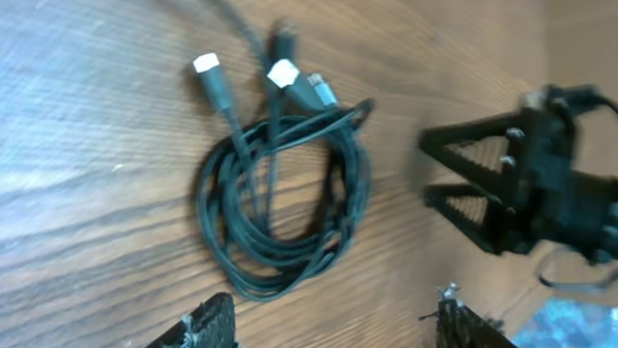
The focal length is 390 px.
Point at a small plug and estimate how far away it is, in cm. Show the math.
Location: (206, 64)
Opposite edges: (202, 55), (227, 110)
Size in pixels = √((227 − 202)² + (110 − 55)²) = 60 px
Actual size ≈ 3.2 cm
Distance = focal length × actual size / size in pixels = 390 × 3.2 / 60 = 20.8 cm
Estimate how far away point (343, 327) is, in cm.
30.0
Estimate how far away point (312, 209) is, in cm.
27.7
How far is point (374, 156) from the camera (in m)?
0.34
